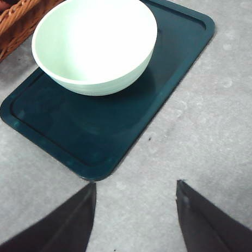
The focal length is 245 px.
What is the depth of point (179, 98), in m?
0.291
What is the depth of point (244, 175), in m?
0.246
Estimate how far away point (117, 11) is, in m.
0.298
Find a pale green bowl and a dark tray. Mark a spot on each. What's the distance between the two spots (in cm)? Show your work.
Pale green bowl: at (95, 43), depth ~ 31.6 cm
Dark tray: at (119, 125), depth ~ 27.7 cm
Difference in the image plane ~ 11.1 cm
Depth difference = 31.6 - 27.7 = 3.9 cm
Straight-line distance = sqrt(difference in the image plane**2 + depth difference**2) = sqrt(11.1**2 + 3.9**2) = 11.8 cm
